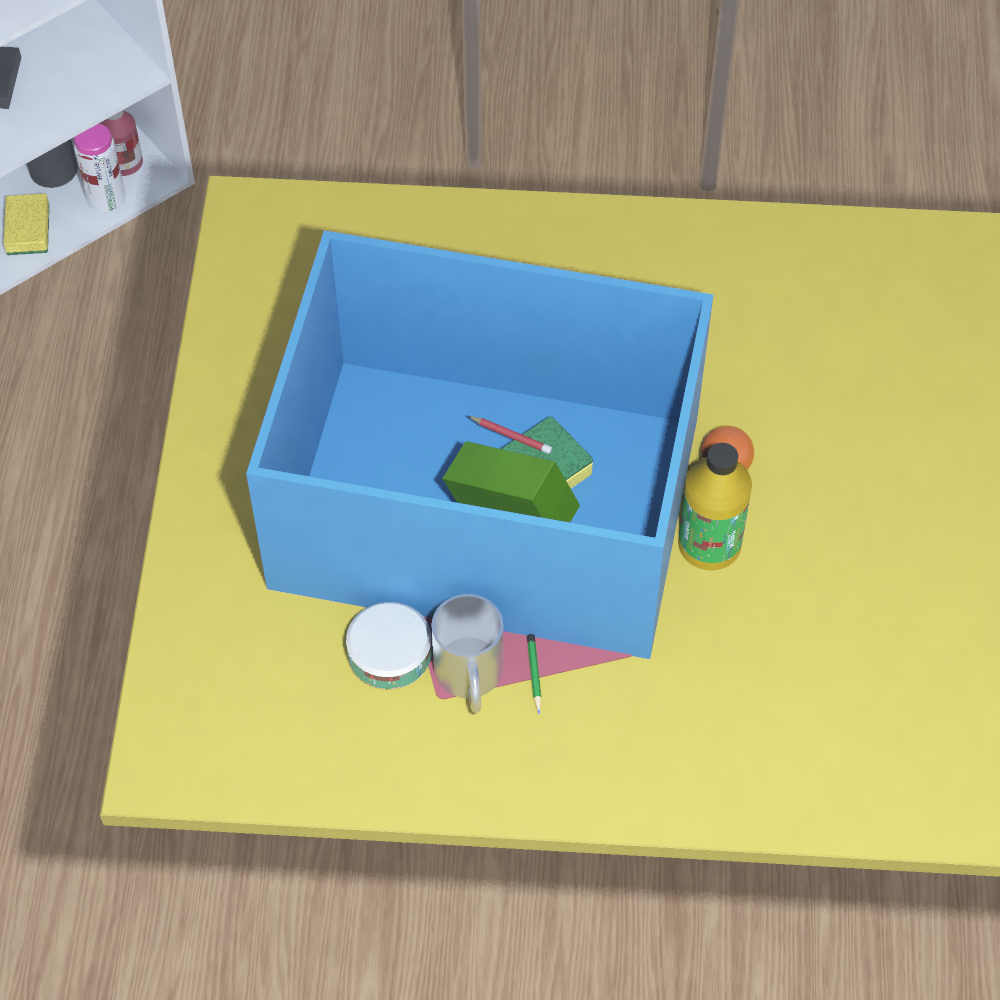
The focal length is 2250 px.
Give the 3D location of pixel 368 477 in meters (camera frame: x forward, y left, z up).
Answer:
(2.381, 0.139, 0.024)

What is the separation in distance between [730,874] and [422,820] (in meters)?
0.915

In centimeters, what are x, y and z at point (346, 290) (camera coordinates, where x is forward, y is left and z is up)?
(234.5, 16.0, 21.9)

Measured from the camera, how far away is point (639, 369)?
2.355 metres

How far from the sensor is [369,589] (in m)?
2.267

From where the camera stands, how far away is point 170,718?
7.327ft

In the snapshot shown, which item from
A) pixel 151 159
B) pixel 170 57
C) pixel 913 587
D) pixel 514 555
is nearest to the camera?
pixel 514 555

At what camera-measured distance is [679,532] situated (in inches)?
91.43

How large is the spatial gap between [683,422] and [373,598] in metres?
0.373

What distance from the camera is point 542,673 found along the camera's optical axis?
225.6cm

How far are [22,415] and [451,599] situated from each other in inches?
54.04

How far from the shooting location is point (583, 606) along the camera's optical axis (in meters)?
2.205

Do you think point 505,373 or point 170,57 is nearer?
point 505,373

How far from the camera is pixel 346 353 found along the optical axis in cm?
244.2

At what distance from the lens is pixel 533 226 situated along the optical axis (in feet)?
8.414

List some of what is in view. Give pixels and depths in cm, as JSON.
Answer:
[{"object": "can", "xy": [389, 645], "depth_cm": 223.4}, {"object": "bottle", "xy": [714, 509], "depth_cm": 222.4}]

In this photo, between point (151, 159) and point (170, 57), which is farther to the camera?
point (151, 159)

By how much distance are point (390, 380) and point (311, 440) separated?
0.446 feet
